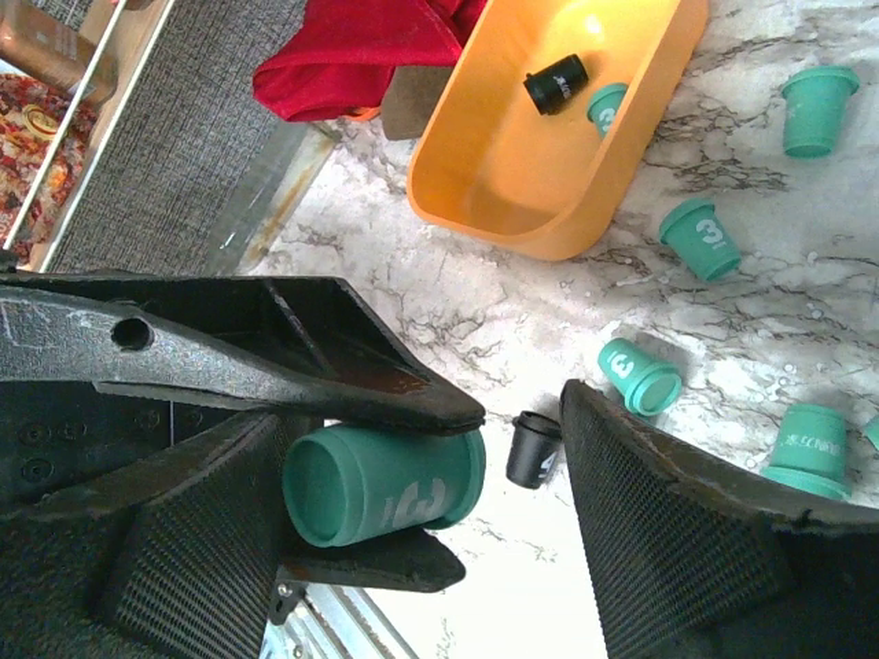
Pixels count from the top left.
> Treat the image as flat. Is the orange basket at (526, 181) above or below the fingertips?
Above.
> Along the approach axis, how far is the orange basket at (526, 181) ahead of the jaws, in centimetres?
Roughly 28.4 cm.
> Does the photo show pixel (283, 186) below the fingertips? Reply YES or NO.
NO.
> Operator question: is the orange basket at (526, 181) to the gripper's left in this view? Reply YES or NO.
NO.
